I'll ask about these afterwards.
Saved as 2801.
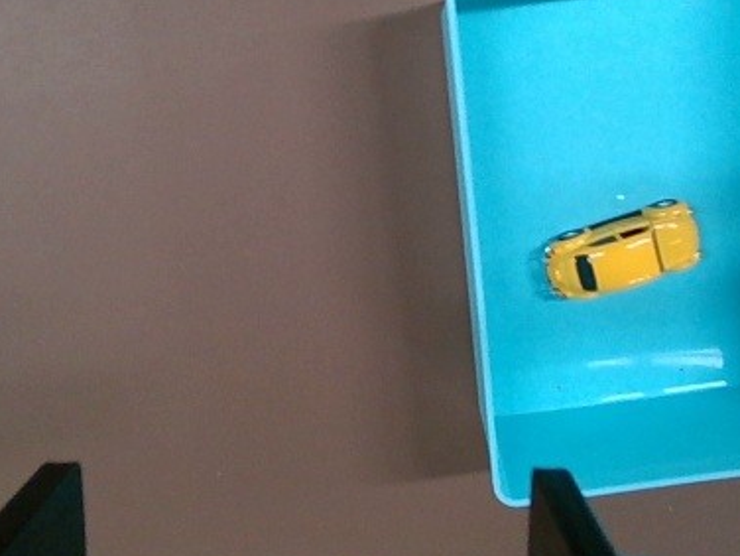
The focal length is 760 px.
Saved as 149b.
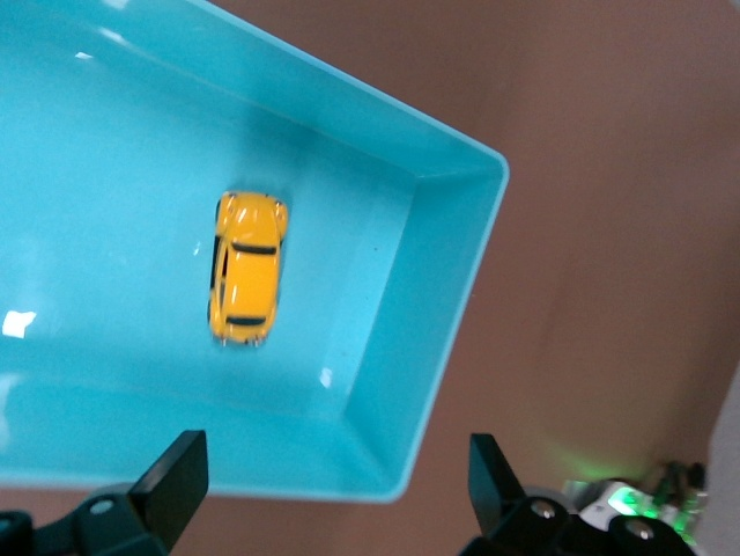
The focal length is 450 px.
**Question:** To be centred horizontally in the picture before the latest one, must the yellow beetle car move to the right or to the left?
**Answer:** Left.

